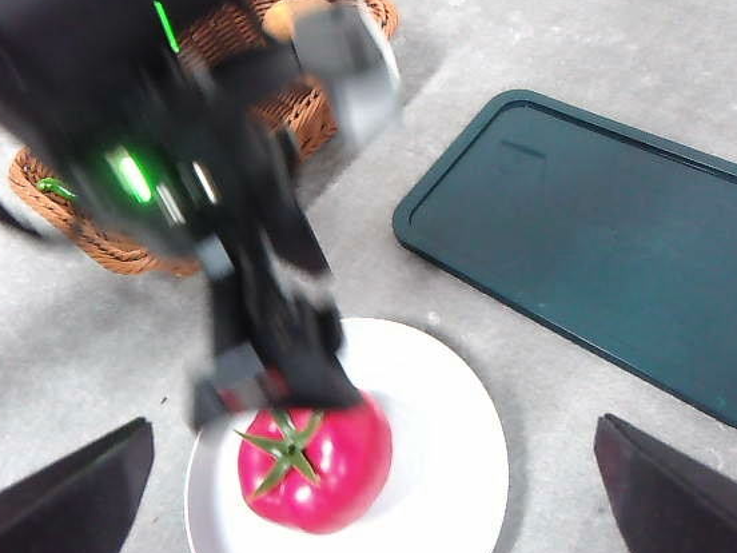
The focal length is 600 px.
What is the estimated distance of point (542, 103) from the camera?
45.8 cm

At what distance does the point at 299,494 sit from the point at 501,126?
310 millimetres

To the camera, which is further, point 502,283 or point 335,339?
point 502,283

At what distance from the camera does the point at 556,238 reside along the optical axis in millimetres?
399

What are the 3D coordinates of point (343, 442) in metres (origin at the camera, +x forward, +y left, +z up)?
(0.299, 0.012, -0.083)

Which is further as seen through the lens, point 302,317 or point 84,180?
point 302,317

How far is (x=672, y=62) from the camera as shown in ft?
1.513

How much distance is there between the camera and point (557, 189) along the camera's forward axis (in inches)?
16.55

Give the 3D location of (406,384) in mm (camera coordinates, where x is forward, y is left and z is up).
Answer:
(365, -23, -66)

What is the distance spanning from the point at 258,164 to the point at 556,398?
0.237 m

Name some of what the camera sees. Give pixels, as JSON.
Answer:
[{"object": "basket", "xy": [84, 227]}]

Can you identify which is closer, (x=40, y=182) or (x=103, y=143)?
(x=103, y=143)

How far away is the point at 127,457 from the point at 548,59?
47.4cm

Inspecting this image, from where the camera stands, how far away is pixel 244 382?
207mm

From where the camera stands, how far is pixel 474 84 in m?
0.496

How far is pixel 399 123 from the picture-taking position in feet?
1.616

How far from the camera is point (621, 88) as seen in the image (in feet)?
1.504

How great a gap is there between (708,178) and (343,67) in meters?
0.307
